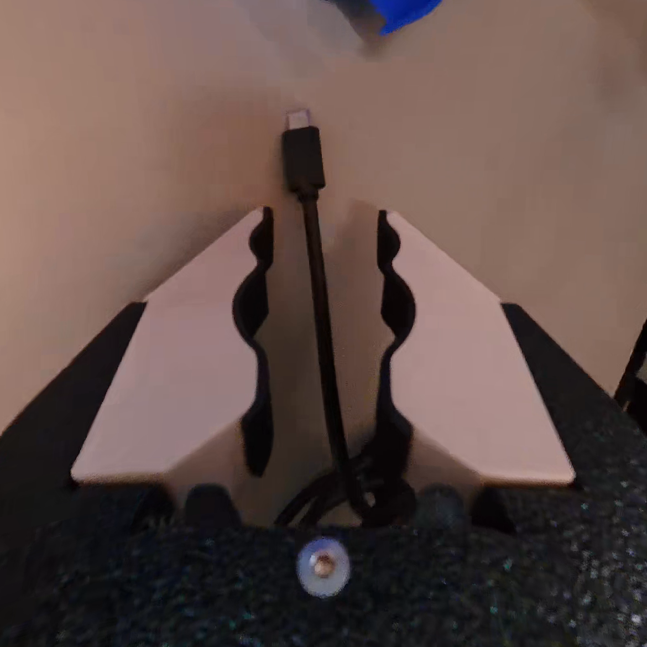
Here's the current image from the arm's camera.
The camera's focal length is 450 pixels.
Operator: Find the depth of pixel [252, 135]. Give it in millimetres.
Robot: 141
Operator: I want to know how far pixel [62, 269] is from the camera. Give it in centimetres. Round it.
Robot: 13
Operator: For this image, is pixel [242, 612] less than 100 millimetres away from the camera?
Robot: yes
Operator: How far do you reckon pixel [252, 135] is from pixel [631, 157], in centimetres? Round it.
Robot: 23
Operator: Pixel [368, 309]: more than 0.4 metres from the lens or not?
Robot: no
